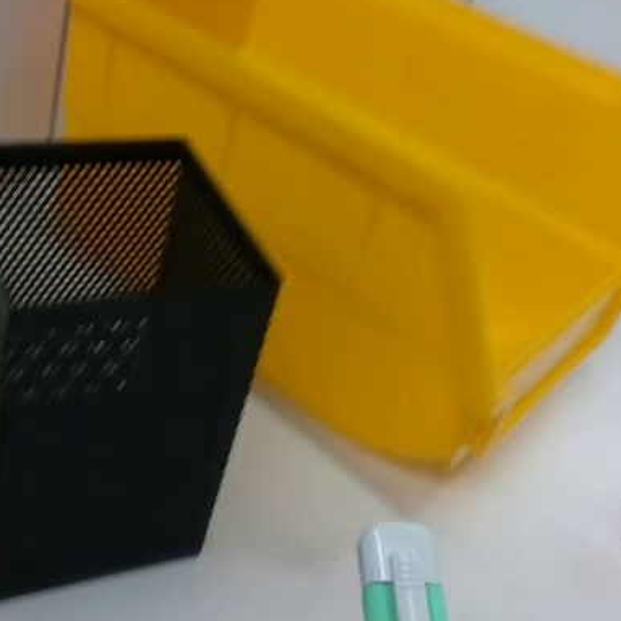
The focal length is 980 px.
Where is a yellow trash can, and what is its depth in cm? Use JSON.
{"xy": [401, 198], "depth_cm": 30.1}
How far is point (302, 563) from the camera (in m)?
0.318
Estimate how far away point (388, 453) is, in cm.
36.6
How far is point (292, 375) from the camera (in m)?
0.369
